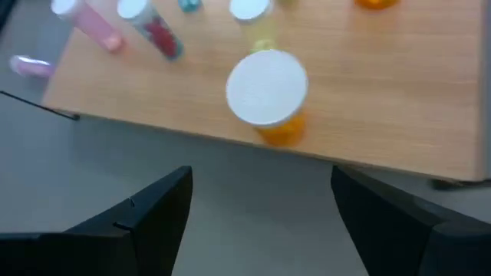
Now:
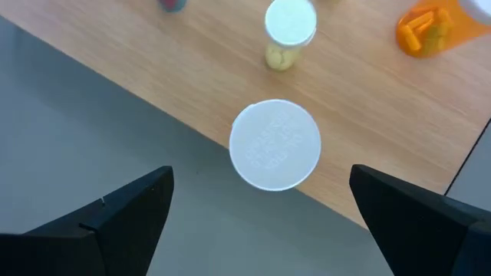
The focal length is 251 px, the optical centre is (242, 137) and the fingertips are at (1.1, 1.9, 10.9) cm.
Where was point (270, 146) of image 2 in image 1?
[261, 87]
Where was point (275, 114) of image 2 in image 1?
[260, 63]
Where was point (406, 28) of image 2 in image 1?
out of view
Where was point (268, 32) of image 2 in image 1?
[234, 16]
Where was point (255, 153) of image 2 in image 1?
[250, 97]
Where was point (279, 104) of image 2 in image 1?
[259, 54]
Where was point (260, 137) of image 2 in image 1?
[252, 85]
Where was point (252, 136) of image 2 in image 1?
[245, 87]
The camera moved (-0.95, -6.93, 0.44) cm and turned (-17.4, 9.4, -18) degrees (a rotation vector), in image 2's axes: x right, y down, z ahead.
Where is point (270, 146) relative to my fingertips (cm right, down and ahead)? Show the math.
In image 1: (261, 87)
Lens distortion: small
Without the rotation = (261, 87) rotated by (17.4, -9.4, 18) degrees = (249, 4)
Disparity in y = 4 - 146 = -142 px
Pixels from centre = 4 - 137 = -133 px
Depth = (focal length * move down - pixels from centre * move ahead) / disparity = (251 * (-6.93) - (-133) * 0.44) / (-142) = (-1739.43 - (-58.52)) / (-142) = -1680.91 / (-142) = 11.8 cm
Right of the camera = (x - centre x) * depth / focal length = (270 - 242) * 11.8 / 251 = 1.3 cm
Down from the camera = (y - centre y) * depth / focal length = (146 - 137) * 11.8 / 251 = 0.4 cm
From the fingertips = (right, down, depth) - fingertips = (1.3, 0.4, 11.8) - (1.1, 1.9, 10.9) = (0.2, -1.5, 0.9) cm
Would the fingertips close on that exact spot? maybe
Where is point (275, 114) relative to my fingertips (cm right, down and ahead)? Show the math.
In image 1: (260, 63)
Lens distortion: small
Without the rotation = (260, 63) rotated by (17.4, -9.4, 18) degrees = (257, -25)
Disparity in y = -25 - 114 = -139 px
Pixels from centre = -25 - 137 = -162 px
Depth = (focal length * move down - pixels from centre * move ahead) / disparity = (251 * (-6.93) - (-162) * 0.44) / (-139) = (-1739.43 - (-71.28)) / (-139) = -1668.15 / (-139) = 12.0 cm
Right of the camera = (x - centre x) * depth / focal length = (275 - 242) * 12.0 / 251 = 1.6 cm
Down from the camera = (y - centre y) * depth / focal length = (114 - 137) * 12.0 / 251 = -1.1 cm
From the fingertips = (right, down, depth) - fingertips = (1.6, -1.1, 12.0) - (1.1, 1.9, 10.9) = (0.5, -3.0, 1.1) cm
Would the fingertips close on that exact spot? no
